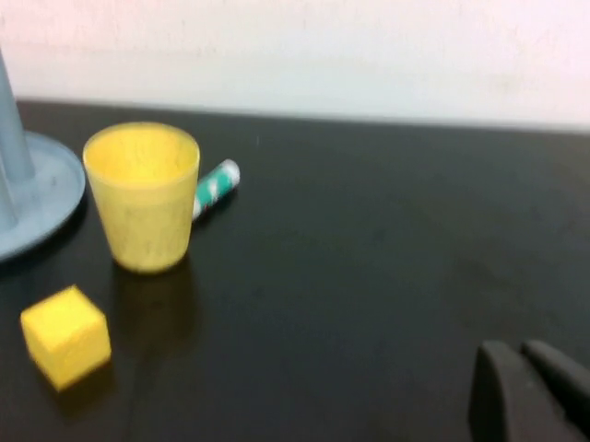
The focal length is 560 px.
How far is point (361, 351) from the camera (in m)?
0.37
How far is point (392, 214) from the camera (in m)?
0.49
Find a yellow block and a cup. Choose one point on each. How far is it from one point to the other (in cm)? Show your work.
Yellow block: pixel (65, 335), depth ≈ 31.5 cm
Cup: pixel (143, 195), depth ≈ 35.8 cm
Gap across the image ≈ 8.7 cm
Depth gap = 35.8 - 31.5 = 4.3 cm
Distance = sqrt(gap across the image^2 + depth gap^2) = sqrt(8.7^2 + 4.3^2) = 9.7 cm
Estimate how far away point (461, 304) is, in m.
0.41
